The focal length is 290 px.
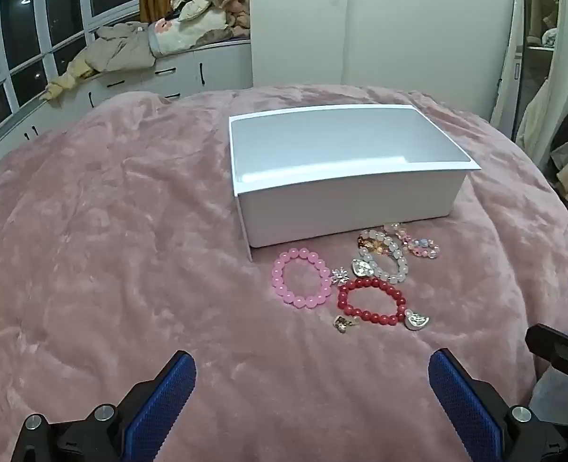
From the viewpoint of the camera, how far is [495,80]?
105.6cm

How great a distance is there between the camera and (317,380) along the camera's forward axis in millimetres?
228

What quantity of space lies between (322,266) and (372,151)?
0.243m

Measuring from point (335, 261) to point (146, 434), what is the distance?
0.935ft

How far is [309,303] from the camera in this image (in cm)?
28.8

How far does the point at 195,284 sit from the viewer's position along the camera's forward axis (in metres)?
0.301

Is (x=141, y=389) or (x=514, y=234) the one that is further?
(x=514, y=234)

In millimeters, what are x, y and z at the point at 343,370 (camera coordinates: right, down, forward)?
(52, 123, 233)

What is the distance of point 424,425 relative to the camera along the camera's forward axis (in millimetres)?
186

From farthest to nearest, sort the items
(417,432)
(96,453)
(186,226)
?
(186,226) → (417,432) → (96,453)

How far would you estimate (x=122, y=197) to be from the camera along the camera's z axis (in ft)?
1.294

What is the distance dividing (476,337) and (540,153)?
6.267 ft

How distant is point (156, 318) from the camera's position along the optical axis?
10.65 inches

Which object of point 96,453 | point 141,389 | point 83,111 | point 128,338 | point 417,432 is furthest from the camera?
point 83,111

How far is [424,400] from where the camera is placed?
202mm

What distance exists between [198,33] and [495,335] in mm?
1685

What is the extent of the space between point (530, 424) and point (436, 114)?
70.1cm

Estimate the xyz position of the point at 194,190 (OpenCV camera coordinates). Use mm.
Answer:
(-132, -62, 412)

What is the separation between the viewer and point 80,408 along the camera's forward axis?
194mm

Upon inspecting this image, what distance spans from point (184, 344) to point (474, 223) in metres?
0.400

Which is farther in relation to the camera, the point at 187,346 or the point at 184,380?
the point at 187,346

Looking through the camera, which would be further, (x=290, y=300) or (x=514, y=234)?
(x=514, y=234)

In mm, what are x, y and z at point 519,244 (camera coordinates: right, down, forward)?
(322, 7, 304)
